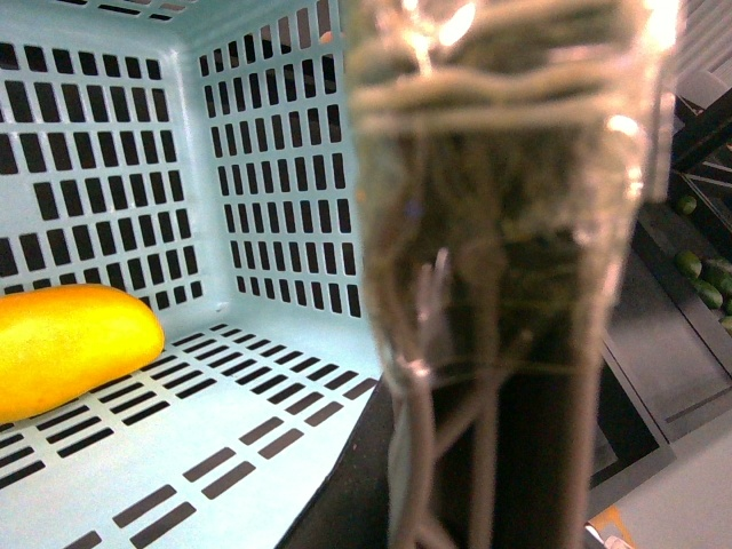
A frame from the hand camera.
- From the camera's point of view, which is nearer: the spot at (81,501) or the spot at (203,342)?
[A] the spot at (203,342)
[B] the spot at (81,501)
- B
- the depth at the spot at (89,416)?
[A] 47 cm
[B] 25 cm
[C] 89 cm
[D] 13 cm
- B
- What distance separates the spot at (100,217) from the camera?
[A] 17 cm
[B] 51 cm
[C] 89 cm
[D] 29 cm
- D
- How far from the spot at (89,416) is the spot at (141,208)?
[A] 14 cm
[B] 26 cm
- A
